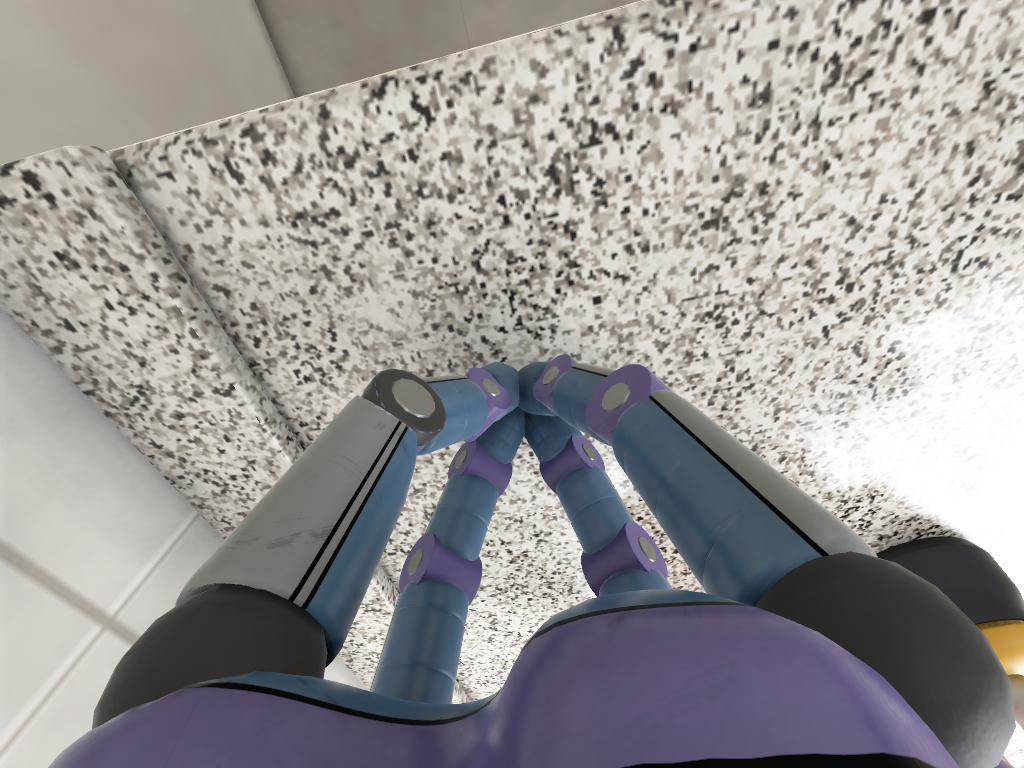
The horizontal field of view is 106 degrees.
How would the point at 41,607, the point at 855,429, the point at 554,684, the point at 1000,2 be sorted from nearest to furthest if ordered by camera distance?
the point at 554,684 < the point at 1000,2 < the point at 41,607 < the point at 855,429

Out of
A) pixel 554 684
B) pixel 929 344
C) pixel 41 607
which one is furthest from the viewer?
pixel 929 344

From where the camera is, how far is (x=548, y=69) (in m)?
0.13

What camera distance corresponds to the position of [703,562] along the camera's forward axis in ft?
0.20

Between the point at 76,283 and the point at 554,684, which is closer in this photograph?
the point at 554,684

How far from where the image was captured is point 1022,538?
0.895ft

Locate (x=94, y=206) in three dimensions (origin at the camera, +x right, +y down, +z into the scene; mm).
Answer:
(-149, -63, 137)

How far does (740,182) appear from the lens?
15.0 centimetres

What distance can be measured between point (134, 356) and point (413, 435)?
0.16 metres

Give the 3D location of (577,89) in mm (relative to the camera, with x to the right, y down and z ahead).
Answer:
(23, -103, 134)

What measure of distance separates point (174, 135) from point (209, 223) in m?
0.03

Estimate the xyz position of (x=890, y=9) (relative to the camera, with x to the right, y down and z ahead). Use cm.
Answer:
(12.3, -12.1, 12.5)

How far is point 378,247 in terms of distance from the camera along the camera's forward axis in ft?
0.53

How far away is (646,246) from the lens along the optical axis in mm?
163

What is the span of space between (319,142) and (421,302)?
68 millimetres

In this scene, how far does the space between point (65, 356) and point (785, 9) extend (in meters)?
0.31

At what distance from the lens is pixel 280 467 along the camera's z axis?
20.4 cm

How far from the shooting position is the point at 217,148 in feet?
0.47

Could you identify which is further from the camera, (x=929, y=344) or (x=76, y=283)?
(x=929, y=344)

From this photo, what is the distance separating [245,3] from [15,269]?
959 millimetres

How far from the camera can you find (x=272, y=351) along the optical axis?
0.18 m

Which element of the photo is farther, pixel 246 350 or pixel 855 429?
pixel 855 429

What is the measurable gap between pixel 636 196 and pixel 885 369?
163 mm
